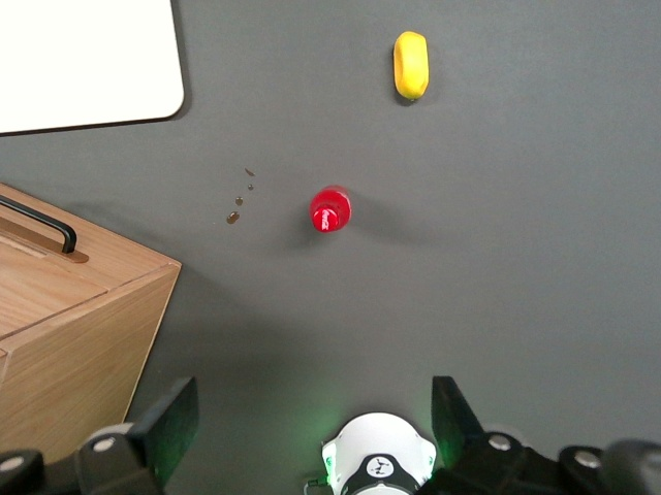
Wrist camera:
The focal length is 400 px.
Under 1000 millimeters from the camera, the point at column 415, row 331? Yes.
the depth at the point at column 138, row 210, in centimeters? 60.5 centimeters or so.
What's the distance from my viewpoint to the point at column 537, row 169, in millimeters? It's roughly 571 millimeters from the lens.
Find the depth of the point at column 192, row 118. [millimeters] 573 millimeters from the camera.
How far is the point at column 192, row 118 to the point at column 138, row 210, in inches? It comes to 6.5 inches.
